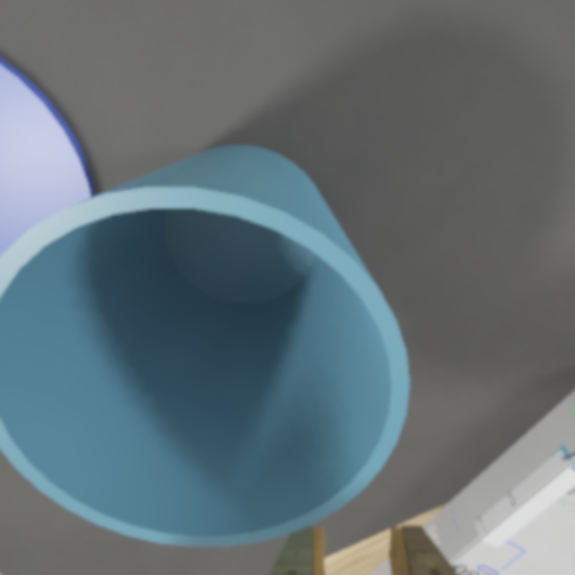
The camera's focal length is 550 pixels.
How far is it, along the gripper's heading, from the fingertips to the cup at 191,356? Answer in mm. 42 mm.
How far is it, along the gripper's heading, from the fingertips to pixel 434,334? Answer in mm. 75 mm.
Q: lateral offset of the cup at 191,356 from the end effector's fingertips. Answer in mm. Left 42 mm.
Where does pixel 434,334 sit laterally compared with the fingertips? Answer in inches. Right 1.2 in.
